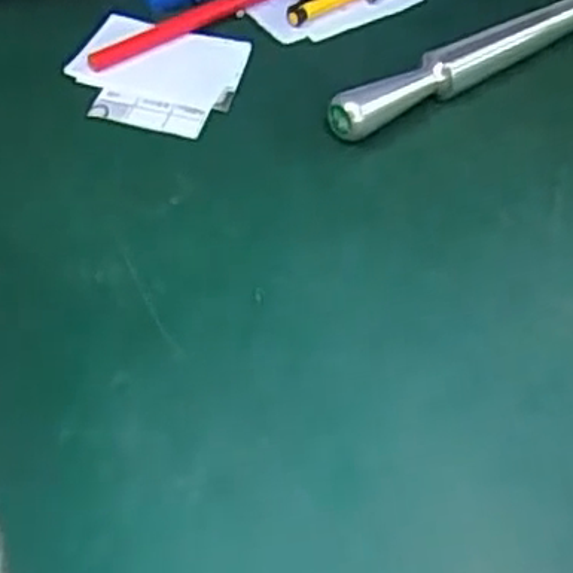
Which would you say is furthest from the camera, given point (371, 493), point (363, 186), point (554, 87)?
point (554, 87)

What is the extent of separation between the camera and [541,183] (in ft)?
1.373

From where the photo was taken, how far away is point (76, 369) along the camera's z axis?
34.5 centimetres

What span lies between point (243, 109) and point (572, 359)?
0.194 meters

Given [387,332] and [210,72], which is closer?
[387,332]

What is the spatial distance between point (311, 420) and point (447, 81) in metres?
0.196

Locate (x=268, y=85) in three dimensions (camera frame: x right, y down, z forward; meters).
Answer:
(-0.009, -0.100, 0.459)

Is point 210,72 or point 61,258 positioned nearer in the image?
point 61,258

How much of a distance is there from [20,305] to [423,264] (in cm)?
16.4

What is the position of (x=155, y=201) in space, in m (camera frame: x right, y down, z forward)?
(-0.057, -0.037, 0.402)

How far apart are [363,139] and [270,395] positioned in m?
0.144

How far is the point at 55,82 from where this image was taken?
46.1 cm

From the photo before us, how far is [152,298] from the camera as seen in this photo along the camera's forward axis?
366mm

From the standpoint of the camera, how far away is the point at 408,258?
38.7cm

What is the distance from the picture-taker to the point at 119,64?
1.500 feet

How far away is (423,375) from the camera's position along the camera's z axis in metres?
0.351

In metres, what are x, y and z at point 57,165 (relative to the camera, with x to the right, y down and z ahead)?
(-0.105, -0.055, 0.425)

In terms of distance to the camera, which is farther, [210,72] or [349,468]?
[210,72]

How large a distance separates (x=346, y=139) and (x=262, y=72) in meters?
0.070

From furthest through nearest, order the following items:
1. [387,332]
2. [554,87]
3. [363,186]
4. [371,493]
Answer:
[554,87] > [363,186] > [387,332] > [371,493]

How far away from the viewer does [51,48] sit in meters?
0.469

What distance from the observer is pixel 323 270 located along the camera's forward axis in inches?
14.97

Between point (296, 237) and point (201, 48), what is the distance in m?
0.137
